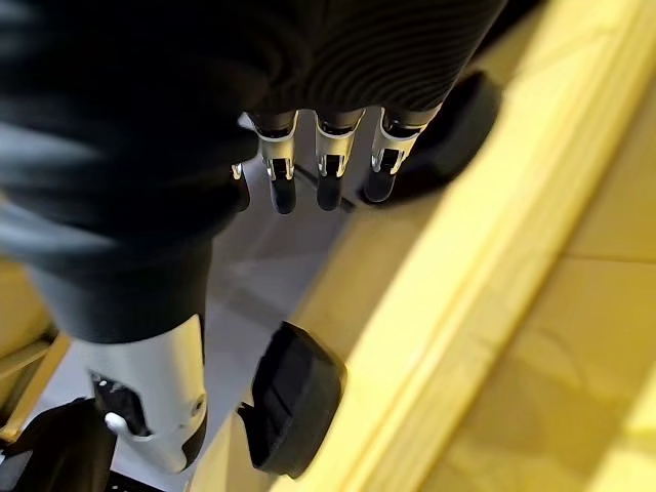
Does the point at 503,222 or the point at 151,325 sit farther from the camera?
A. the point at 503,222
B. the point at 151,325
A
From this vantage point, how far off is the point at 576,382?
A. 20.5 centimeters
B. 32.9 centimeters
A
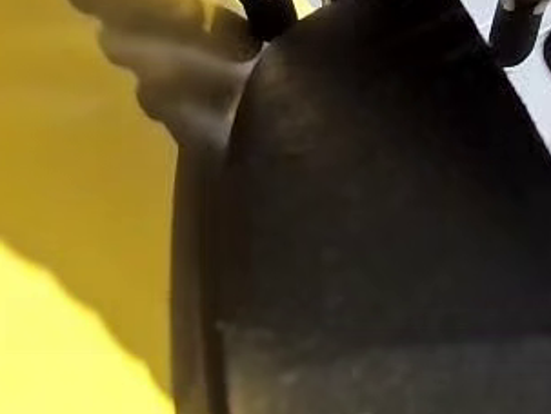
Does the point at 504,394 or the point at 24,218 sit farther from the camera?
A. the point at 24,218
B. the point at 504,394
A
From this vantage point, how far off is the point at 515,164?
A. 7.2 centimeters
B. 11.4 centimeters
A
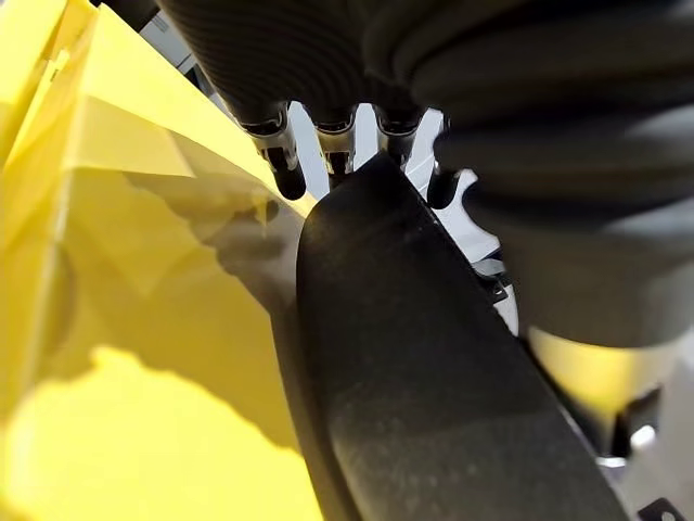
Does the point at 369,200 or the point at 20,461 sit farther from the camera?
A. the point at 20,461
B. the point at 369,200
B
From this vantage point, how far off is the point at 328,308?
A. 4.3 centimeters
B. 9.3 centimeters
B
